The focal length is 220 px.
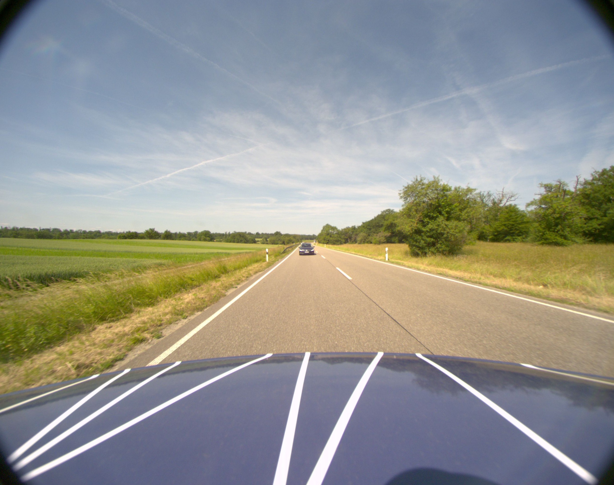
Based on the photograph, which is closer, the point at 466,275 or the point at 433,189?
the point at 466,275

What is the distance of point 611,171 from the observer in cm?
3821

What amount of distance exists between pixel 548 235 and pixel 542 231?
1.57 metres

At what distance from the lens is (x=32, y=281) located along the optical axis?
10.7 metres

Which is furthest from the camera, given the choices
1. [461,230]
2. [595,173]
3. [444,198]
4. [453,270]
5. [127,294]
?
[595,173]

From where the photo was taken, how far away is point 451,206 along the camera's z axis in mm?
21010

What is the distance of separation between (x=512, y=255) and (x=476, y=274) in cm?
1476

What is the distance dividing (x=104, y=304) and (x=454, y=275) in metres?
12.8

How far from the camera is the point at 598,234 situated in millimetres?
39064

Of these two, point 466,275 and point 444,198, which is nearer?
point 466,275

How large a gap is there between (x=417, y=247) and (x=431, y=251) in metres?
1.63

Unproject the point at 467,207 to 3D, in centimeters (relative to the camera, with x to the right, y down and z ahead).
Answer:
(1566, -367, 2117)

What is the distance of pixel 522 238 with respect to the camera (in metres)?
52.9

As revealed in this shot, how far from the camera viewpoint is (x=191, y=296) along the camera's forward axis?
732 cm

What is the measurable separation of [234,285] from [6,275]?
11.9m

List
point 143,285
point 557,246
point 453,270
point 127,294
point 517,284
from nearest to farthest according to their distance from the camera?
point 127,294 → point 143,285 → point 517,284 → point 453,270 → point 557,246

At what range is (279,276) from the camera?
35.8 ft

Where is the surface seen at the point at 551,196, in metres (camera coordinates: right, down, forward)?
(32.15, -6.33, 28.51)

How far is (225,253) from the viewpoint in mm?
42665

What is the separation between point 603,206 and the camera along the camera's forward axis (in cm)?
3632

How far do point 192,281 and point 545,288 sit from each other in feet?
42.2

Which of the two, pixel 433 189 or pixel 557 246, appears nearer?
pixel 433 189

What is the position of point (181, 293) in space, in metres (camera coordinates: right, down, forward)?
(-4.48, 1.70, 7.61)
